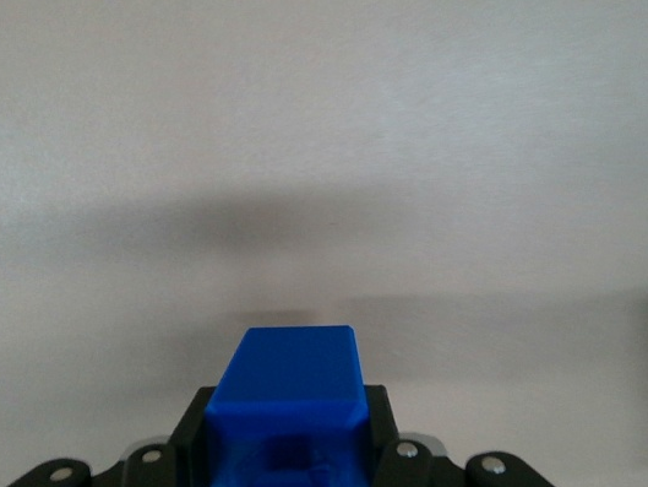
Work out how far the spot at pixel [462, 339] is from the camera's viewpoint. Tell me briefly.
Around 24.9 cm.
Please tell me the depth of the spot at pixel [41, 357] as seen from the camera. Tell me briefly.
Somewhere near 25.8 cm.
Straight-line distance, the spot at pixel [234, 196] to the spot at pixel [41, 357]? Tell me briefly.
My estimate is 14.1 cm.
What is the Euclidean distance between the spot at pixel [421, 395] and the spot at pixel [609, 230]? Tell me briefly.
Somewhere around 12.9 cm.
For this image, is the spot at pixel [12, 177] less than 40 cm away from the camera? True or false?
True.
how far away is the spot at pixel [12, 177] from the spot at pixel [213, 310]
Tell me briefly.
approx 12.5 cm
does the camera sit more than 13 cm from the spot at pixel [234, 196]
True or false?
True.
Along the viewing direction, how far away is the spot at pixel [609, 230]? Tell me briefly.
Maybe 23.7 cm.
